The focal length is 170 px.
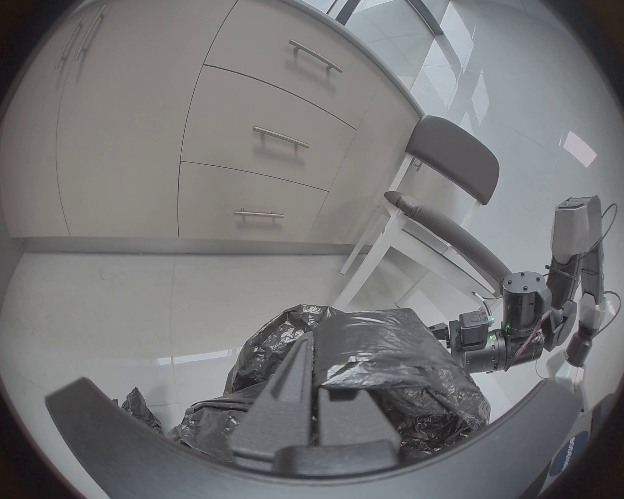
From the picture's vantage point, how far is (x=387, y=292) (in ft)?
2.701

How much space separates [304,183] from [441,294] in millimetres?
1071

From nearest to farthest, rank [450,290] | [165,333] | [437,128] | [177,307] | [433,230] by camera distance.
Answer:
[433,230]
[165,333]
[177,307]
[437,128]
[450,290]

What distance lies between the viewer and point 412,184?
2.485 feet

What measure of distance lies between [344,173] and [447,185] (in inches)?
32.23

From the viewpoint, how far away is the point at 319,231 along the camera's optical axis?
679 millimetres

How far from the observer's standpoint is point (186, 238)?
0.428m

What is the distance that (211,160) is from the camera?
0.338 meters

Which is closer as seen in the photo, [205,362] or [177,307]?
[205,362]

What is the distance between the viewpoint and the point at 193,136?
0.925ft

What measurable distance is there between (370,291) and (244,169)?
0.725 metres

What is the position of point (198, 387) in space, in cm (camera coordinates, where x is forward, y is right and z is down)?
(24.9, -24.0, 29.1)

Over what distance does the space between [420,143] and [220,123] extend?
24.54 inches

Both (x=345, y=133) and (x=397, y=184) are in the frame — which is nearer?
(x=345, y=133)

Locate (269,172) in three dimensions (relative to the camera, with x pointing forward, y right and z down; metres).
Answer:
(0.430, -0.116, -0.214)

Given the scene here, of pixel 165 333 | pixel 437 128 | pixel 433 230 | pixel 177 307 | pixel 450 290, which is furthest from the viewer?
pixel 450 290

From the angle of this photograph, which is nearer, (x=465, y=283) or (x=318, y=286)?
(x=465, y=283)

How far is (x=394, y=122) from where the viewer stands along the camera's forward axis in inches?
18.80

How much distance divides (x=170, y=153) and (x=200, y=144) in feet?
0.240

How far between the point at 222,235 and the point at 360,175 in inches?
20.60

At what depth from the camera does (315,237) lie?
0.692 meters

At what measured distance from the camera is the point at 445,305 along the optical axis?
0.877m

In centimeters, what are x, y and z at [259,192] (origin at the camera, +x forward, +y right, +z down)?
(45.5, -15.0, -16.5)
